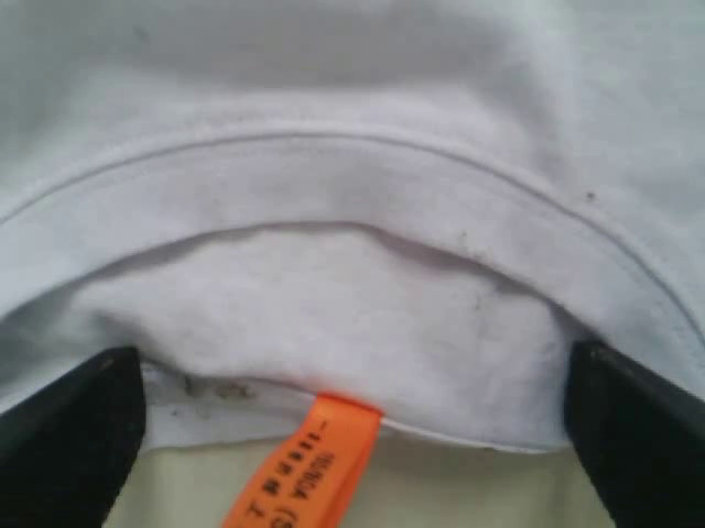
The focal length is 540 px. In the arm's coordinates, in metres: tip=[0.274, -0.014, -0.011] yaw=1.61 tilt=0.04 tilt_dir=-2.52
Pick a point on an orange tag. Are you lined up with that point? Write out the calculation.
Orange tag: pixel (303, 468)
Going straight down, the gripper lands at: (358, 383)
Error right in the picture ≈ -0.009 m
Error up in the picture ≈ 0.000 m
Picture right, in the arm's axes = (cos(yaw), sin(yaw)) = (cos(1.61), sin(1.61)) = (-0.039, 0.999)
Picture up, in the arm's axes = (-sin(yaw), cos(yaw)) = (-0.999, -0.039)
Move = error right × picture right + error up × picture up = -0.009 × (-0.039, 0.999) + 0.000 × (-0.999, -0.039) = (0.000, -0.009) m
Goal = tip + move = (0.274, -0.014) + (0.000, -0.009) = (0.274, -0.023) m
Distance to move = √(0.000² + (-0.009)²) = 0.009 m
Lined up (within 0.02 m)? 0.009 < 0.02, so yes
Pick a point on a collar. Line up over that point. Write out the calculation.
Collar: pixel (332, 177)
Going straight down, the gripper lands at: (358, 383)
Error right in the picture ≈ -0.005 m
Error up in the picture ≈ 0.044 m
Picture right, in the arm's axes = (cos(yaw), sin(yaw)) = (cos(1.61), sin(1.61)) = (-0.039, 0.999)
Picture up, in the arm's axes = (-sin(yaw), cos(yaw)) = (-0.999, -0.039)
Move = error right × picture right + error up × picture up = -0.005 × (-0.039, 0.999) + 0.044 × (-0.999, -0.039) = (-0.044, -0.007) m
Goal = tip + move = (0.274, -0.014) + (-0.044, -0.007) = (0.230, -0.021) m
Distance to move = √((-0.044)² + (-0.007)²) = 0.045 m
Lined up already (within 0.02 m)? 0.045 ≥ 0.02, so no
